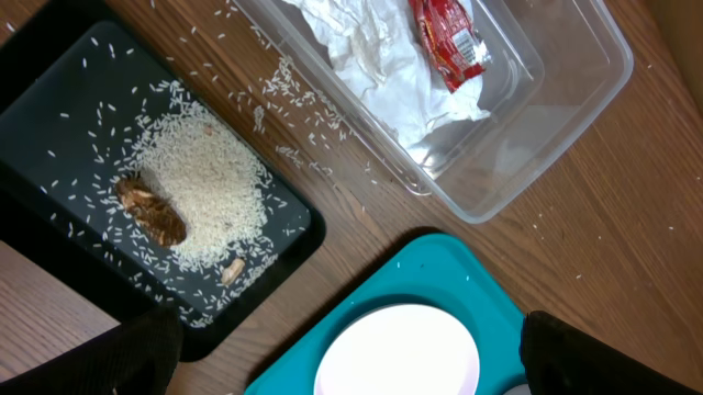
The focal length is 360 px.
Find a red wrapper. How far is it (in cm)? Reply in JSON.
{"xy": [453, 43], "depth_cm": 32.2}
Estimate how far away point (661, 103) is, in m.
0.412
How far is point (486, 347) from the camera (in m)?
0.423
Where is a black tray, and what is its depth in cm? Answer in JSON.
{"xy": [55, 88], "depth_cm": 28.6}
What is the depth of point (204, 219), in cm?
32.6
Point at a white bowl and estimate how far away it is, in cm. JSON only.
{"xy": [403, 352], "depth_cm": 39.6}
